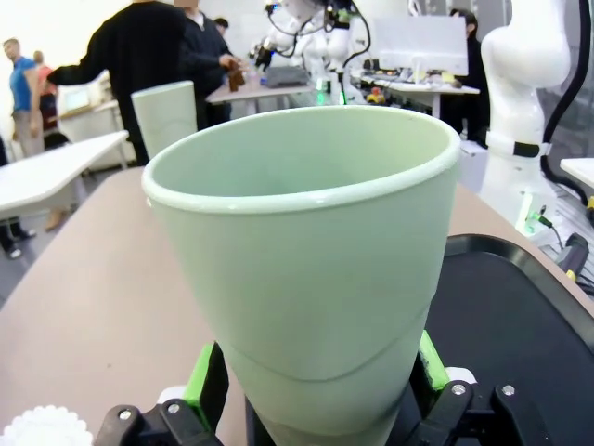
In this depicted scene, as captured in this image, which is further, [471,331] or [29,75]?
[29,75]

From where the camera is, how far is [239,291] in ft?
0.211

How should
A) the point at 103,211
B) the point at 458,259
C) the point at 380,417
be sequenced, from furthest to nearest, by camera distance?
the point at 103,211 → the point at 458,259 → the point at 380,417

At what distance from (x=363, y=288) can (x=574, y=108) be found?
401.9cm

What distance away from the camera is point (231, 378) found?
0.208 m

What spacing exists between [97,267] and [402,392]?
345mm

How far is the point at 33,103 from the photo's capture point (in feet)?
6.753

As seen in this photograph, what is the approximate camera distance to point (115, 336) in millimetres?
242

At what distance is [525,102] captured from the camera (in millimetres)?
473

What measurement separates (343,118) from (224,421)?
17.8cm

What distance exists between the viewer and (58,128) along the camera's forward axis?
10.881 feet

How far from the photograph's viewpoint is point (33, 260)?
2.013 metres

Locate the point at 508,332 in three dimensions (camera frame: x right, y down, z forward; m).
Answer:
(0.159, 0.077, 0.211)

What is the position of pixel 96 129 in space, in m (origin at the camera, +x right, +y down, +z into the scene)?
(-2.338, -1.161, 3.357)

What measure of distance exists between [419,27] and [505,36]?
5.172ft

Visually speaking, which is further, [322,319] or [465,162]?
[465,162]

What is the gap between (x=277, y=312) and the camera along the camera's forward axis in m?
0.066

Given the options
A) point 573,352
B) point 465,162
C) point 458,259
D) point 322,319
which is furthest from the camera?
point 465,162

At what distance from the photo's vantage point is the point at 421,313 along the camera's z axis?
0.085 meters

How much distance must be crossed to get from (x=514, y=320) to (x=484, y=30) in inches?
159.55

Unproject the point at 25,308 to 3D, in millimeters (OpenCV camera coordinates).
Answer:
(-290, 86, 272)

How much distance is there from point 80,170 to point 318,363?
0.944 meters

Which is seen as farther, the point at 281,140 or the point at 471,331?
the point at 471,331
